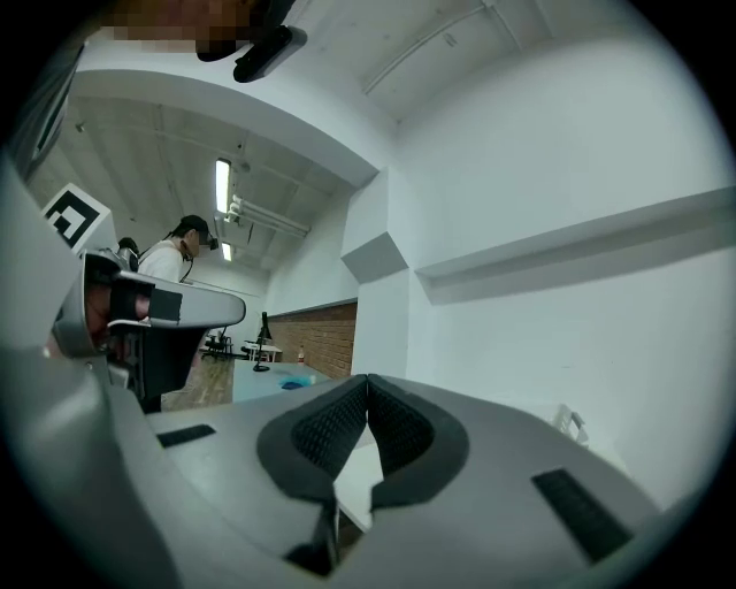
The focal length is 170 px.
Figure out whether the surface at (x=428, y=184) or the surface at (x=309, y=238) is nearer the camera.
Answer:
It looks like the surface at (x=428, y=184) is nearer.
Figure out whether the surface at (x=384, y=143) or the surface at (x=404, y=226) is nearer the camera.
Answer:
It looks like the surface at (x=404, y=226) is nearer.
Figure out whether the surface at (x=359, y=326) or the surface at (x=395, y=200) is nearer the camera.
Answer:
It looks like the surface at (x=395, y=200) is nearer.
